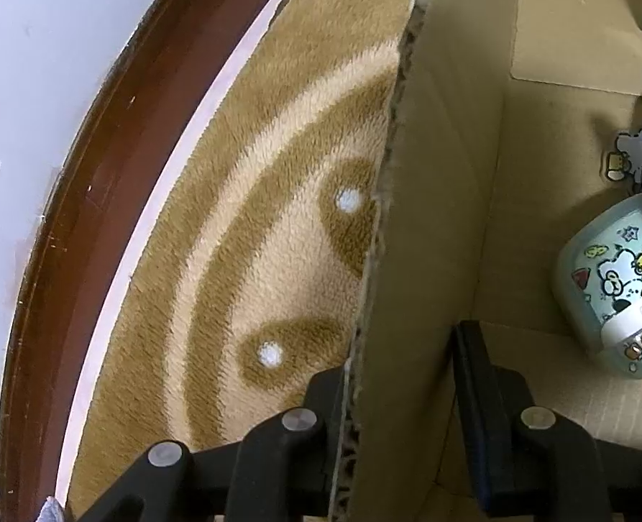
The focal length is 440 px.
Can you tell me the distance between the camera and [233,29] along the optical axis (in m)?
0.829

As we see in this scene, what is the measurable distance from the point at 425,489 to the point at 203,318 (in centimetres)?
13.2

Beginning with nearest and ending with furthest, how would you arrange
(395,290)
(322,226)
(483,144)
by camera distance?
1. (395,290)
2. (483,144)
3. (322,226)

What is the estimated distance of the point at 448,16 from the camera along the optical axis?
7.1cm

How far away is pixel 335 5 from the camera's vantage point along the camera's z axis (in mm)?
212

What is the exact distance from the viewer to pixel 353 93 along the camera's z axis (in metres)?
0.194

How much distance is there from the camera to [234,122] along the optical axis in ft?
0.733

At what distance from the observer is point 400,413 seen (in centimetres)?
8.4

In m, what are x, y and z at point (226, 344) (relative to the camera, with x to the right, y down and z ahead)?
(-0.046, 0.039, 0.206)

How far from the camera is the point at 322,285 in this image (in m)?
0.187

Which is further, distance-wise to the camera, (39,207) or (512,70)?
(39,207)

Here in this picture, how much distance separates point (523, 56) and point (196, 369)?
207 millimetres

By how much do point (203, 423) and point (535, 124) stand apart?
20.4 centimetres

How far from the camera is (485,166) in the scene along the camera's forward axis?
0.132 meters

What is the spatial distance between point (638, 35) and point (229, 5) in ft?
2.995

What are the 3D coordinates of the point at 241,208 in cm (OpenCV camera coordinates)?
(-3.9, -2.4, 21.2)

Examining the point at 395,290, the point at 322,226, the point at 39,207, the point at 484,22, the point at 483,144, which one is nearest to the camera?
the point at 395,290

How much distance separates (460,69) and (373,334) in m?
0.059

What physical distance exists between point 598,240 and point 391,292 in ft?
0.292

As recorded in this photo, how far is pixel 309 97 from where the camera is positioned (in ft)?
0.673

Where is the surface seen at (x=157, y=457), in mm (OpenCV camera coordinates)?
(-32, 36, 73)

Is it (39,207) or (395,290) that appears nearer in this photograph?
(395,290)

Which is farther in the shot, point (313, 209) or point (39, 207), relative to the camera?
point (39, 207)
